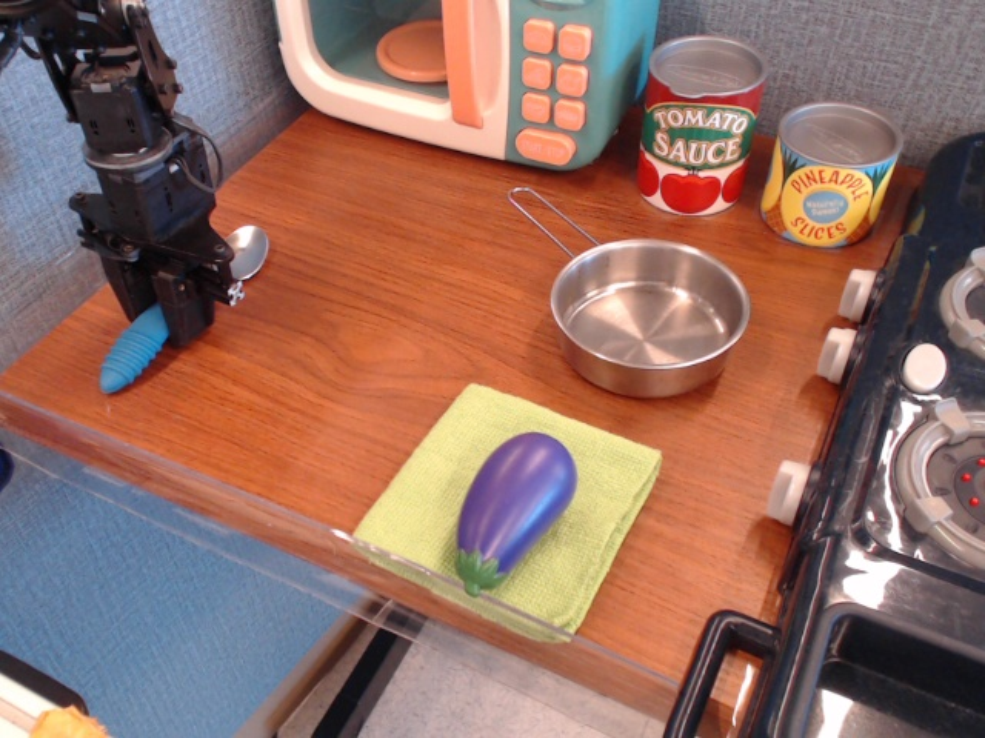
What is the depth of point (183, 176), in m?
0.46
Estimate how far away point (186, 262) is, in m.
0.46
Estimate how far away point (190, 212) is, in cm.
46.9
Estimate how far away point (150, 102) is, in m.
0.43
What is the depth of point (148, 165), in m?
0.43
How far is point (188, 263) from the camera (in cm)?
46.3
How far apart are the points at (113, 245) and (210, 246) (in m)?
0.06
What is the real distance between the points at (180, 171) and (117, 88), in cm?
5.4
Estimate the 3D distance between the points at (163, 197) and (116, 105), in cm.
5.0
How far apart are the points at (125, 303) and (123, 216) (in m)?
0.06
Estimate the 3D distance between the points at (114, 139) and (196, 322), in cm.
10.7
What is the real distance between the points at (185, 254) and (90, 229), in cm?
7.8
